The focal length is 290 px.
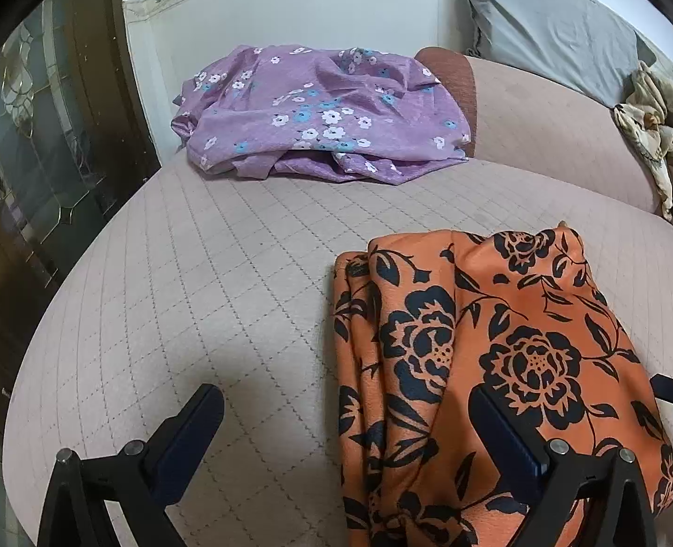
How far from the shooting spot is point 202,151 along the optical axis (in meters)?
0.378

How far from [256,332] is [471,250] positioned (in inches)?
6.74

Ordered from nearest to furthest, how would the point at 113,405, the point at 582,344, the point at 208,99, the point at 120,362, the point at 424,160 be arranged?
the point at 582,344 → the point at 113,405 → the point at 120,362 → the point at 424,160 → the point at 208,99

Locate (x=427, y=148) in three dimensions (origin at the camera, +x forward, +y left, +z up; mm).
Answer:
(382, -132, 187)

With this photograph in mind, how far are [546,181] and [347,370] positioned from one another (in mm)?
532

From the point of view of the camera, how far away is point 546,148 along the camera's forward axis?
43.0 cm

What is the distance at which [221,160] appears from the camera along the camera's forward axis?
1.179ft

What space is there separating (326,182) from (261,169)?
91 millimetres

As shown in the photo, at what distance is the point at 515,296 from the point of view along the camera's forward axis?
17.7 centimetres

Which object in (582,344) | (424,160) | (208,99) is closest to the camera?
(582,344)

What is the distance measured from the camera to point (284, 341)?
0.201m

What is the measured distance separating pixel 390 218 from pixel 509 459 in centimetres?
26.9

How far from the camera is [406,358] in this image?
5.11 inches

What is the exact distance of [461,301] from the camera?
159 millimetres

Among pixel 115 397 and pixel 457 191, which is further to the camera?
pixel 457 191

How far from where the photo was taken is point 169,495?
5.3 cm

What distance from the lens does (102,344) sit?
0.198 metres

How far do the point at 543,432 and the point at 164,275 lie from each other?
334 millimetres

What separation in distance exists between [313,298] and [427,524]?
0.180 meters

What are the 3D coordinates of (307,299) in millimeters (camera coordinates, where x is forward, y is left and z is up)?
(228, 23, -21)

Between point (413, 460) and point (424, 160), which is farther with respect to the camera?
point (424, 160)

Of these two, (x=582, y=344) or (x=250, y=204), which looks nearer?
(x=582, y=344)

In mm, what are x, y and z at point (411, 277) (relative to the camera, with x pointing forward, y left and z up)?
(165, -44, -2)
